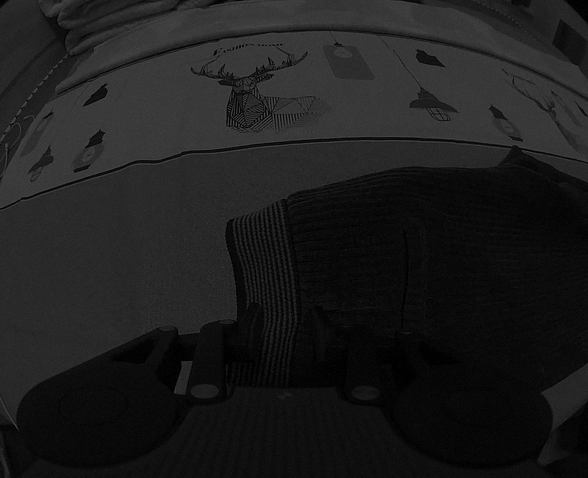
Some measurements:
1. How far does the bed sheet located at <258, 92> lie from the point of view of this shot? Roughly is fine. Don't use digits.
Three hundred seventeen millimetres
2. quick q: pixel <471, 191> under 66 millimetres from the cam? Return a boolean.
False
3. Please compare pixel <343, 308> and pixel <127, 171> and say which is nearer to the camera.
Pixel <343, 308>
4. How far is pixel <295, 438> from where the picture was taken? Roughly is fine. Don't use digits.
Forty-seven millimetres
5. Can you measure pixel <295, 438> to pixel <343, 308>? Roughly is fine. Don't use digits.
One hundred five millimetres
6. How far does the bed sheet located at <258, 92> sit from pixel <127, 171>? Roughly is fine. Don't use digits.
One hundred ninety-one millimetres
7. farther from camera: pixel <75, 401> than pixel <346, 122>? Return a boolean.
False
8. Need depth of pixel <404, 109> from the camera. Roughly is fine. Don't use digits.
Two hundred ninety-seven millimetres
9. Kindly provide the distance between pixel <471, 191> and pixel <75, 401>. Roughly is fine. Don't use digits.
Two hundred thirty-one millimetres
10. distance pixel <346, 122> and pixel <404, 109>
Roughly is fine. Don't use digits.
Ninety-one millimetres
